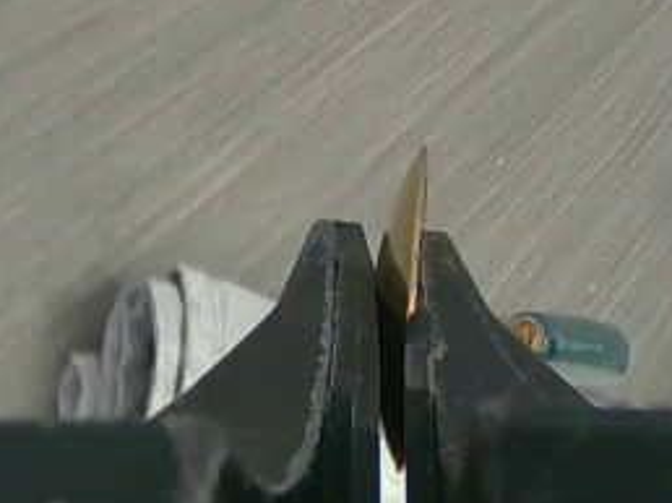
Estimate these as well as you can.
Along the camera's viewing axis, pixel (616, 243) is 41 centimeters out.
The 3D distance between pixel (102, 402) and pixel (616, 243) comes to 23 centimeters.
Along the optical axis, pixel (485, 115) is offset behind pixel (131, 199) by 9 centimeters.
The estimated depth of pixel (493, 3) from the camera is 39 centimeters.
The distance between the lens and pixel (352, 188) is 34 centimeters.
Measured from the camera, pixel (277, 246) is 32 centimeters away.
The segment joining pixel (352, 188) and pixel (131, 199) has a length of 8 centimeters.
